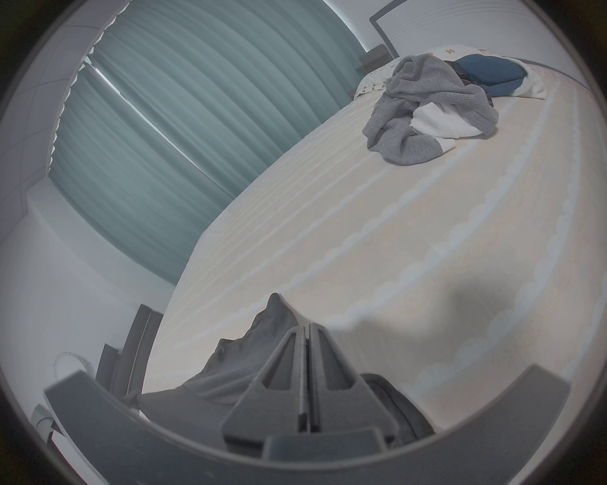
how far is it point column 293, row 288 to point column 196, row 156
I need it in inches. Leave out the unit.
57.1

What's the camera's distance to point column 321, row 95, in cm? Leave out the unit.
98.9

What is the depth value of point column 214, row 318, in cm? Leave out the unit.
28.9

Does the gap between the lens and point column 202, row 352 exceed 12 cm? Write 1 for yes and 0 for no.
1

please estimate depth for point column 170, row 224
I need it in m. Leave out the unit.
1.424

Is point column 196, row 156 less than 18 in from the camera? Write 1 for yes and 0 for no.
0

